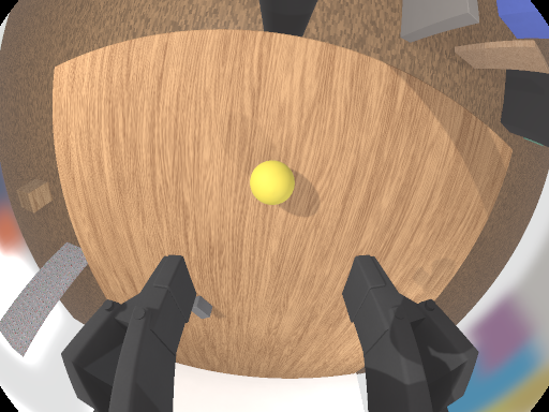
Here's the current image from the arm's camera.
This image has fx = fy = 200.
Can you tell me whether the spot at (x=60, y=255) or the spot at (x=266, y=40) is closer to the camera? Answer in JSON. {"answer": "spot at (x=266, y=40)"}
Can you estimate how far the spot at (x=212, y=380) is from the ball @ (x=271, y=182) (cm)? Answer in JSON. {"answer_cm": 94.7}
Order the block @ (x=202, y=308) and the ball @ (x=271, y=182) by distance to the camera: which is closest? Answer in JSON. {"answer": "ball"}
Which is the closer of the two, the spot at (x=212, y=380) or the spot at (x=447, y=262)? Answer in JSON. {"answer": "spot at (x=447, y=262)"}
